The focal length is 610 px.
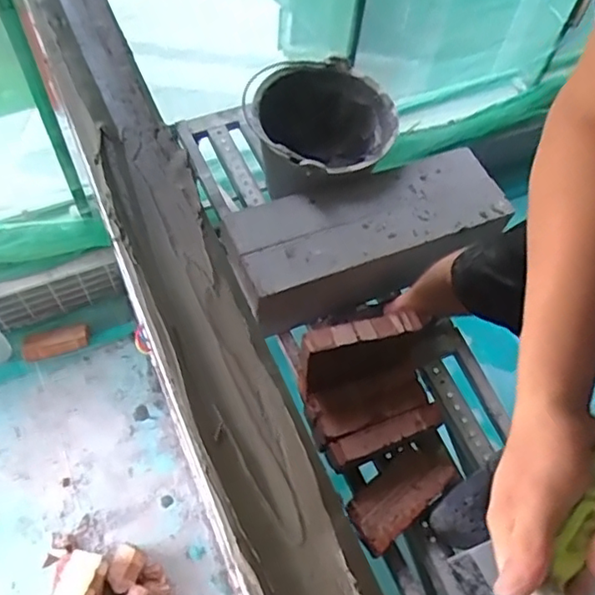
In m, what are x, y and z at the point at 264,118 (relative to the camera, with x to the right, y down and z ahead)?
(-0.071, -0.377, 1.290)

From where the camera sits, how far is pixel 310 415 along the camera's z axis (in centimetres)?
114.1

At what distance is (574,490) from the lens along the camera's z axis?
0.37 m

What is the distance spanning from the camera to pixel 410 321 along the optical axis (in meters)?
1.11

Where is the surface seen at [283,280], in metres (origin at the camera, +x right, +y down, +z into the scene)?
(-0.027, -0.031, 1.147)

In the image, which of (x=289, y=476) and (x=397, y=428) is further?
(x=397, y=428)

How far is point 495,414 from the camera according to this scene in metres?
1.28

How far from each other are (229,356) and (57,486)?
1630 millimetres

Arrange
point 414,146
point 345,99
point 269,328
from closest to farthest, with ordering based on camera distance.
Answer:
1. point 269,328
2. point 345,99
3. point 414,146

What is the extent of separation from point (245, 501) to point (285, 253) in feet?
2.34

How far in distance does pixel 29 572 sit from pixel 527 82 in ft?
8.66

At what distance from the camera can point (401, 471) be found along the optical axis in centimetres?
114.9

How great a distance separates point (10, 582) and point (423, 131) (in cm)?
215.0

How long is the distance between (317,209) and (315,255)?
0.10 m

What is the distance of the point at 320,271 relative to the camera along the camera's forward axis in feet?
3.86

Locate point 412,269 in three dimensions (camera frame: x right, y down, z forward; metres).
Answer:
(0.249, -0.060, 1.320)

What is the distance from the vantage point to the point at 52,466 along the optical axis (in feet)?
6.41

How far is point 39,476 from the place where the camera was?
1.94m

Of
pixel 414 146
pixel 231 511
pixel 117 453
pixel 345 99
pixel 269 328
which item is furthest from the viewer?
pixel 414 146

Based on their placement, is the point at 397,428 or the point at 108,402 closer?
the point at 397,428

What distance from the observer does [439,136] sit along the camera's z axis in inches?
98.93

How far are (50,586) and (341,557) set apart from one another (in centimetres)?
164.7

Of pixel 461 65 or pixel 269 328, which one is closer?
pixel 269 328
